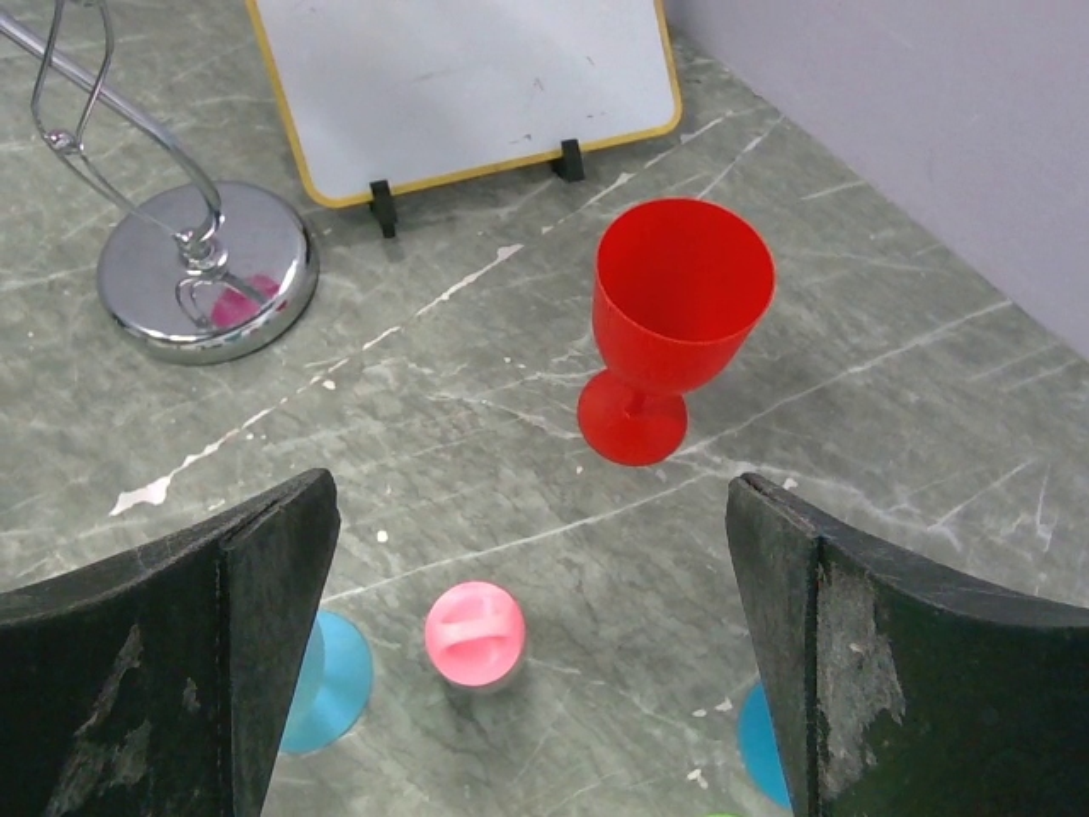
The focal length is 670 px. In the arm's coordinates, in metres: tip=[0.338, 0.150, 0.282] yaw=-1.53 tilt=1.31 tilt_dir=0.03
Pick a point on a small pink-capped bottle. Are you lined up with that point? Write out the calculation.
Small pink-capped bottle: pixel (473, 628)
Where the gripper would land if it went straight down: (522, 623)
Offset right in the image ≈ -0.022 m
Offset up in the image ≈ -0.018 m
Image right, in the arm's axes = (cos(yaw), sin(yaw)) = (cos(-1.53), sin(-1.53)) = (0.041, -0.999)
Image up, in the arm's axes = (-sin(yaw), cos(yaw)) = (0.999, 0.041)
Move = offset right * image right + offset up * image up = -0.022 * (0.041, -0.999) + (-0.018) * (0.999, 0.041) = (-0.019, 0.021) m
New position = tip + move = (0.338, 0.150) + (-0.019, 0.021) = (0.319, 0.171) m
Distance to move = sqrt((-0.019)^2 + 0.021^2) = 0.028 m
Lined up (within 0.02 m)? 0.028 >= 0.02, so no
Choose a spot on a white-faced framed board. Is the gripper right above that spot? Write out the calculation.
White-faced framed board: pixel (414, 94)
Where the gripper would land if it went straight down: (522, 623)
Offset right in the image ≈ -0.091 m
Offset up in the image ≈ 0.357 m
Image right, in the arm's axes = (cos(yaw), sin(yaw)) = (cos(-1.53), sin(-1.53)) = (0.041, -0.999)
Image up, in the arm's axes = (-sin(yaw), cos(yaw)) = (0.999, 0.041)
Move = offset right * image right + offset up * image up = -0.091 * (0.041, -0.999) + 0.357 * (0.999, 0.041) = (0.353, 0.106) m
New position = tip + move = (0.338, 0.150) + (0.353, 0.106) = (0.691, 0.256) m
Distance to move = sqrt(0.353^2 + 0.106^2) = 0.369 m
Lined up (within 0.02 m)? 0.369 >= 0.02, so no
